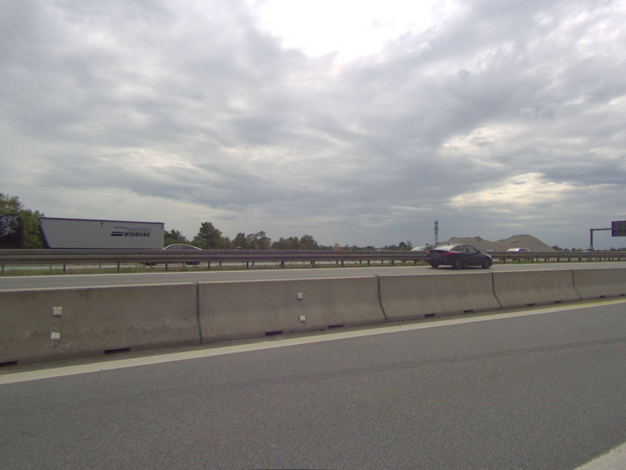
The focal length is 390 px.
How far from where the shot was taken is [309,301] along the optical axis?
6.64m

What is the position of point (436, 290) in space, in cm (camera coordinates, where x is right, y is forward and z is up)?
(261, 834, -112)

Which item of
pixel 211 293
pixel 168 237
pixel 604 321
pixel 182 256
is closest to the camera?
pixel 211 293

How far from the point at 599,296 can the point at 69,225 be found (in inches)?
1320

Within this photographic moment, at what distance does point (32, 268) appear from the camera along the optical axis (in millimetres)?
15049

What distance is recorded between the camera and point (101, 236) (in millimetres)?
31352

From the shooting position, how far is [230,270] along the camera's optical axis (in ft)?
52.9

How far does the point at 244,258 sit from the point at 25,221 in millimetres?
20857

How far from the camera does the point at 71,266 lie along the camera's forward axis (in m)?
17.5

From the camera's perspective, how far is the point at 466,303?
28.5 ft

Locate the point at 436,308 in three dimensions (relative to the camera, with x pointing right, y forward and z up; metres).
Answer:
(2.51, 8.03, -1.45)

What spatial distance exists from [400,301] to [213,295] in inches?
149

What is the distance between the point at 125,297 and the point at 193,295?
909mm

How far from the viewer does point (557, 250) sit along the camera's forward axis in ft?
138

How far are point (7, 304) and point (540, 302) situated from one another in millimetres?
10835

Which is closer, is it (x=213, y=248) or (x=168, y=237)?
(x=213, y=248)

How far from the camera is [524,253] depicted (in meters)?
32.7

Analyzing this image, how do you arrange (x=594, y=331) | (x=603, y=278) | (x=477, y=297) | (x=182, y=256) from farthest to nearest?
(x=182, y=256) > (x=603, y=278) > (x=477, y=297) > (x=594, y=331)

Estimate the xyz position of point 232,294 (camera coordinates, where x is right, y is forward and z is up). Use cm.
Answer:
(-125, 590, -89)

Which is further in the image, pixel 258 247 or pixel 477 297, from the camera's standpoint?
pixel 258 247

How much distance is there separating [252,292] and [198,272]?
379 inches

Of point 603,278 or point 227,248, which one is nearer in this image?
point 603,278

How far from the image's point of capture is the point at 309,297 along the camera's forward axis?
21.8ft
